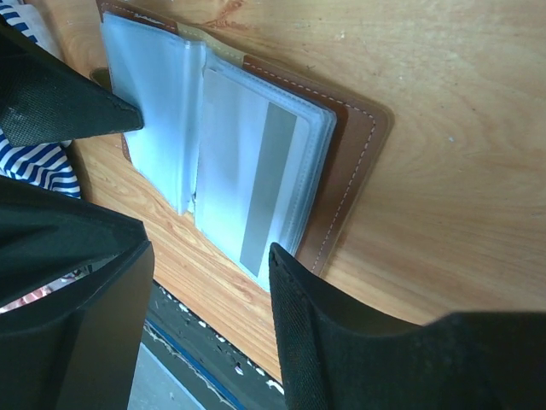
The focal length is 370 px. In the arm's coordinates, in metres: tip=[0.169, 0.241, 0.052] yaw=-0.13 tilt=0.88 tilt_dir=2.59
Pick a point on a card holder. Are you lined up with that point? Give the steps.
Card holder: at (327, 179)
Going straight down, the gripper lands at: (254, 225)
Gap right in the picture ≈ 0.027 m
Gap up in the picture ≈ 0.031 m
Picture right, in the arm's axes = (cos(yaw), sin(yaw)) = (cos(-0.13), sin(-0.13)) = (0.992, -0.130)
Picture up, in the arm's axes = (-sin(yaw), cos(yaw)) = (0.130, 0.992)
Move = gap right × picture right + gap up × picture up = 0.027 × (0.992, -0.130) + 0.031 × (0.130, 0.992) = (0.031, 0.027) m
Target = tip + move = (0.169, 0.241) + (0.031, 0.027) = (0.200, 0.268) m
Length of the move = √(0.031² + 0.027²) = 0.041 m
Lined up (within 0.02 m)? 0.041 ≥ 0.02, so no
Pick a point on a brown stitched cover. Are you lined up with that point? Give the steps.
Brown stitched cover: at (364, 123)
Going straight down, the gripper lands at: (254, 225)
Gap right in the picture ≈ 0.037 m
Gap up in the picture ≈ 0.054 m
Picture right, in the arm's axes = (cos(yaw), sin(yaw)) = (cos(-0.13), sin(-0.13)) = (0.992, -0.130)
Picture up, in the arm's axes = (-sin(yaw), cos(yaw)) = (0.130, 0.992)
Move = gap right × picture right + gap up × picture up = 0.037 × (0.992, -0.130) + 0.054 × (0.130, 0.992) = (0.044, 0.049) m
Target = tip + move = (0.169, 0.241) + (0.044, 0.049) = (0.213, 0.290) m
Length of the move = √(0.044² + 0.049²) = 0.066 m
Lined up (within 0.02 m)? 0.066 ≥ 0.02, so no
